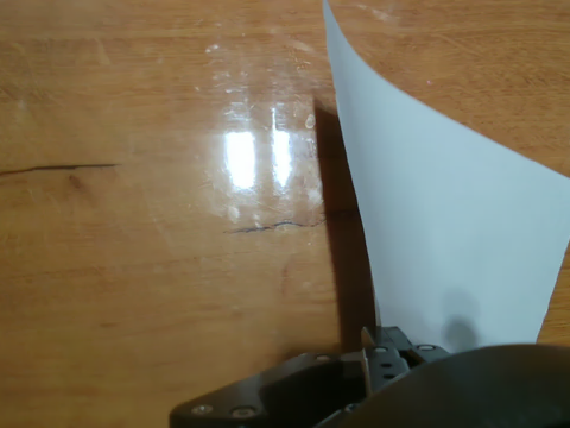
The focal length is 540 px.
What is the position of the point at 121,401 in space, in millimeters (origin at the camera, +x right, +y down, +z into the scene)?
(-128, 147, 425)

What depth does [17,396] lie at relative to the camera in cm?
42.4

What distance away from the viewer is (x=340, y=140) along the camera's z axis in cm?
43.8

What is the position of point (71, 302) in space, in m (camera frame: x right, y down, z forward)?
(-0.168, 0.070, 0.428)

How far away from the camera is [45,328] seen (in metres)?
0.426

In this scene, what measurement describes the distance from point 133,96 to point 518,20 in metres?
0.322

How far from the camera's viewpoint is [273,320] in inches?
16.95

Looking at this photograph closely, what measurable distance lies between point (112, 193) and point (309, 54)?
0.641 ft

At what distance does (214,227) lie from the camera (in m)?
0.433

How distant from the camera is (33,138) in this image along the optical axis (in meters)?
0.433

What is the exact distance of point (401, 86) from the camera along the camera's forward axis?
0.441 metres

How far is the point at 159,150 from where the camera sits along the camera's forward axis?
0.434 m

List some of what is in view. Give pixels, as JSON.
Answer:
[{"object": "paper", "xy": [438, 226]}]

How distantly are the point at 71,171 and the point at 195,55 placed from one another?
0.136m

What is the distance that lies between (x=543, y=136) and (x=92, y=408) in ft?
1.388
